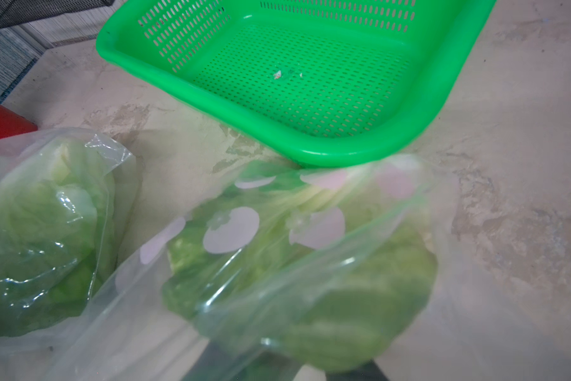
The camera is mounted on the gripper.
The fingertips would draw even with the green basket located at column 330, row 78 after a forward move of 25.0cm.
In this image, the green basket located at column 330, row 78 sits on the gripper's right.
